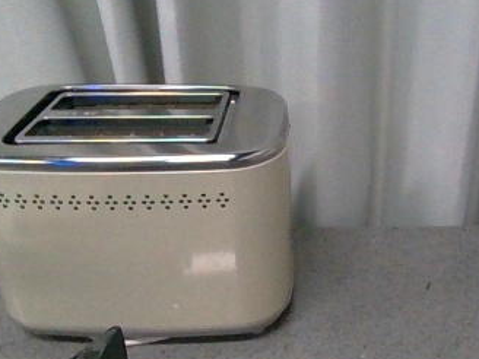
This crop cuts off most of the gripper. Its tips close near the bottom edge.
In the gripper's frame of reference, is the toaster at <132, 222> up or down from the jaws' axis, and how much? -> 152 mm down
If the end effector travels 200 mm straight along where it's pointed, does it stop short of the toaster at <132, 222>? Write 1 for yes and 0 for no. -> 1
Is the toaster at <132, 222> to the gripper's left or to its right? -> left
